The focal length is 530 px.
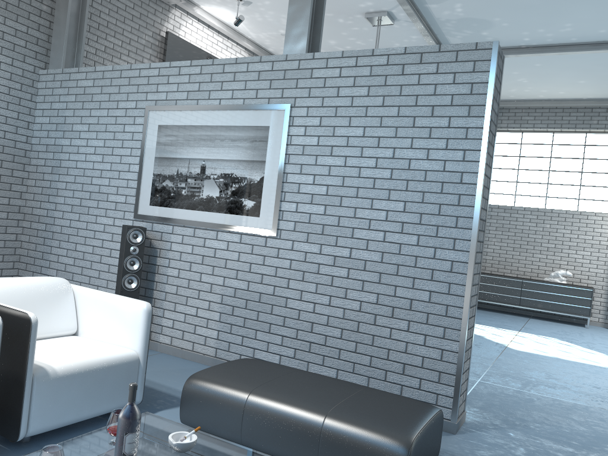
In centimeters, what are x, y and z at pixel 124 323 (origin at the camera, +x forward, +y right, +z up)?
(312, -106, -57)

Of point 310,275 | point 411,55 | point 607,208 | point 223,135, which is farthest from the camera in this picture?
point 607,208

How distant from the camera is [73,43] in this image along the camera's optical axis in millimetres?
5499

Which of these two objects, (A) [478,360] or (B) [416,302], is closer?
(B) [416,302]

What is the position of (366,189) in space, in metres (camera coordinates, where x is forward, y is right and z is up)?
(3.69, 0.44, 0.27)

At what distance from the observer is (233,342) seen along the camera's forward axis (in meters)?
4.15

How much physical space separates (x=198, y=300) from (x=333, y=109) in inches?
74.3

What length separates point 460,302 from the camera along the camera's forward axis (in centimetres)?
335

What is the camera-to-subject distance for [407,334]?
11.5ft

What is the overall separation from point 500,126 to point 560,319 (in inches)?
149

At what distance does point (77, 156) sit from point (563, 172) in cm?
853

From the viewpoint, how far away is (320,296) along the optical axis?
3.81 meters

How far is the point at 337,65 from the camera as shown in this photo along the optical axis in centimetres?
384

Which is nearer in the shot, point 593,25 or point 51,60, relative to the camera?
point 51,60

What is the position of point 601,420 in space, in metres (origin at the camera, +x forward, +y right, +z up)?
(3.96, 2.24, -1.44)

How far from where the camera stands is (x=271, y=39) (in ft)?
26.6

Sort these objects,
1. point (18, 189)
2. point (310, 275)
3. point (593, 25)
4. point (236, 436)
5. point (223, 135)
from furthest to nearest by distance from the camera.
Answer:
1. point (593, 25)
2. point (18, 189)
3. point (223, 135)
4. point (310, 275)
5. point (236, 436)

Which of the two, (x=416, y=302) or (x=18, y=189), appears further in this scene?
(x=18, y=189)

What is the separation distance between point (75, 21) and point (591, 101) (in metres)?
8.43

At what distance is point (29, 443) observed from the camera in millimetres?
2580

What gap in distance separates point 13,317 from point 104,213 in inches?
98.3

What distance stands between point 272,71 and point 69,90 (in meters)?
2.35

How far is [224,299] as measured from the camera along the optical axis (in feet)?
13.8
